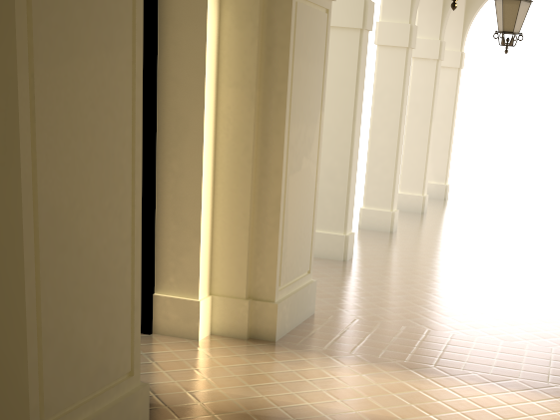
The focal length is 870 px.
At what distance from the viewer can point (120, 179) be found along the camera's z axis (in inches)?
239

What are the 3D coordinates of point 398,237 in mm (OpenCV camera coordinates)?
(2355, 532, 17554)

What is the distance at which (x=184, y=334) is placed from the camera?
936 centimetres

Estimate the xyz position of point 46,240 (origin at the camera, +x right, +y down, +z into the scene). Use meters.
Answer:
(-1.34, 0.19, 5.29)

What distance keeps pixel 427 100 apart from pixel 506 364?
43.0ft

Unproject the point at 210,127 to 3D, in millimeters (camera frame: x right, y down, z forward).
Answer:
(-685, -798, 9237)

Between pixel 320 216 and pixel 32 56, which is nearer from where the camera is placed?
pixel 32 56

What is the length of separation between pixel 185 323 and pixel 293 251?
1502 mm

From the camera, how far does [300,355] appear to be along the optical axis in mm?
9017

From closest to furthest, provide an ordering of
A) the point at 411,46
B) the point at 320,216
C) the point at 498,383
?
the point at 498,383 < the point at 320,216 < the point at 411,46

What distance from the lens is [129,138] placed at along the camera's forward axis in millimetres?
6151

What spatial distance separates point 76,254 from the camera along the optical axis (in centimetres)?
560

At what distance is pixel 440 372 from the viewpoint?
872 cm

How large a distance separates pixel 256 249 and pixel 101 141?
12.7ft

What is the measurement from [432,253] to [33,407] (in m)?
11.6

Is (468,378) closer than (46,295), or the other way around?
(46,295)

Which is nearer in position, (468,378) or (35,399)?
(35,399)

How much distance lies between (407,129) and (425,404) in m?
14.6

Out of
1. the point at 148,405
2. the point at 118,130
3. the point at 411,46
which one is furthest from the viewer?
the point at 411,46

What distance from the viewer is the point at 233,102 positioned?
30.5ft

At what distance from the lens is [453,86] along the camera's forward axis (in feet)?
82.3

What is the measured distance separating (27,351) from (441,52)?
1759 centimetres

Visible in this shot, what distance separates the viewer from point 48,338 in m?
5.35
